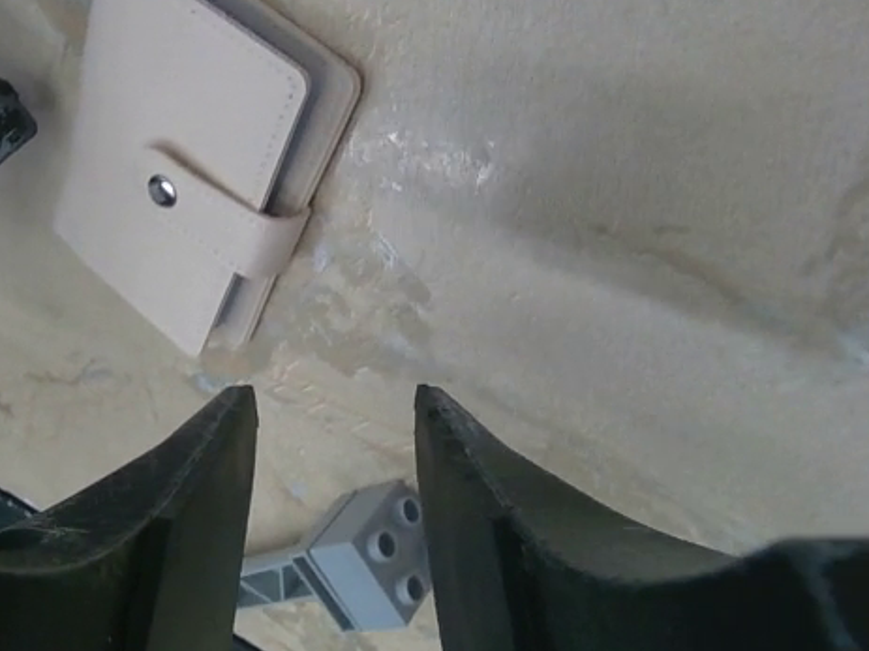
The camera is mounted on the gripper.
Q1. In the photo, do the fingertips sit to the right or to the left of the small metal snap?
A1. right

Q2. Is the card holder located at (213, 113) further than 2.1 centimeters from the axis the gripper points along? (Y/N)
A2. Y

